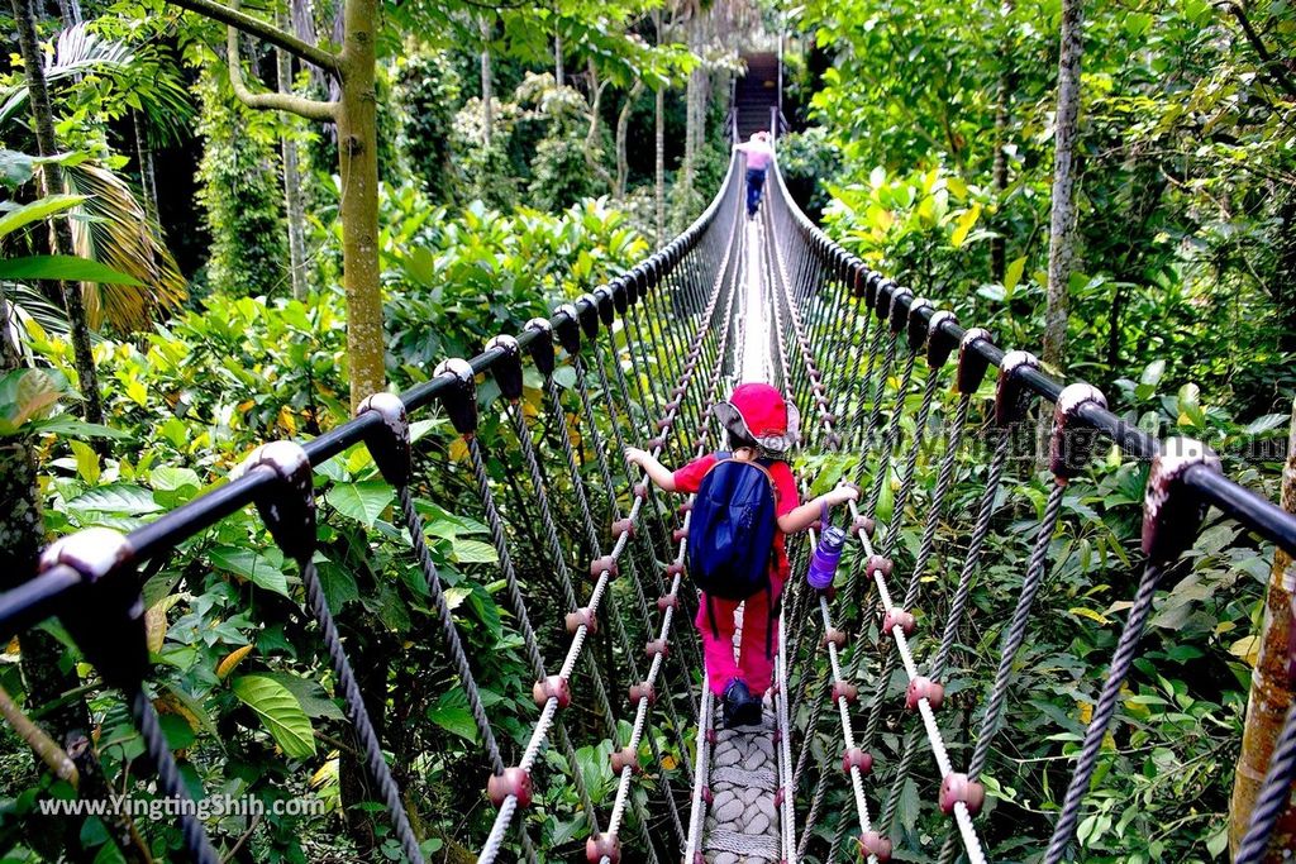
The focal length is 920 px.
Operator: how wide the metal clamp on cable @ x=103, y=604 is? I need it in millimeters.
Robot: Best guess: 90 mm.
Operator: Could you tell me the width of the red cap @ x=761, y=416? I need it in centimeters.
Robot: 15.2 cm wide.
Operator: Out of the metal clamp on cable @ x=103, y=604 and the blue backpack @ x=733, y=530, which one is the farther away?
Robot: Farther: the blue backpack
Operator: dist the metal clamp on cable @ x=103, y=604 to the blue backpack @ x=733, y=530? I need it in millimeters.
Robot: Approximately 1693 mm.
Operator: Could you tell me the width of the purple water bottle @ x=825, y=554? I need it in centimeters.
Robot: The purple water bottle @ x=825, y=554: about 7.3 cm.
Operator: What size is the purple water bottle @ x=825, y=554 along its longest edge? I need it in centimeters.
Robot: I'd say 22.6 cm.
